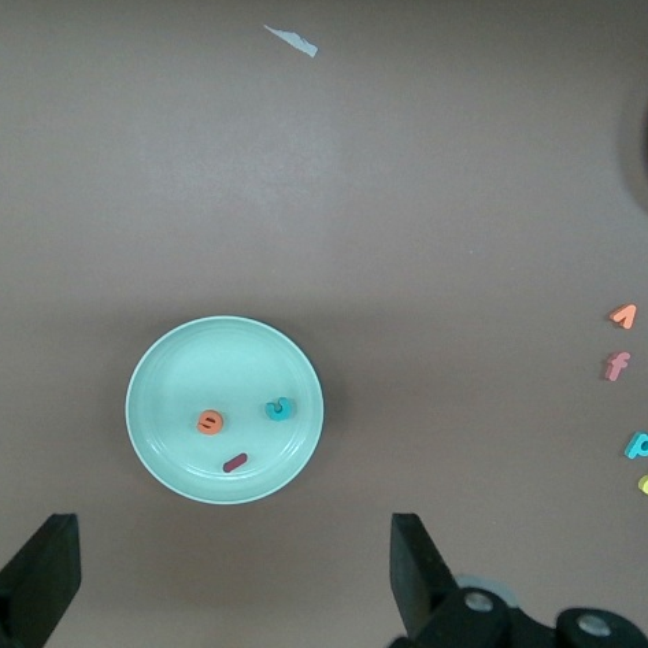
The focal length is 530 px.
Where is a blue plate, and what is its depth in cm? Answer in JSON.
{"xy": [230, 366], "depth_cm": 54.4}
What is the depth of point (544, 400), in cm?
56.8
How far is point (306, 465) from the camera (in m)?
0.569
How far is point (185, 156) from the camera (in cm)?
51.0
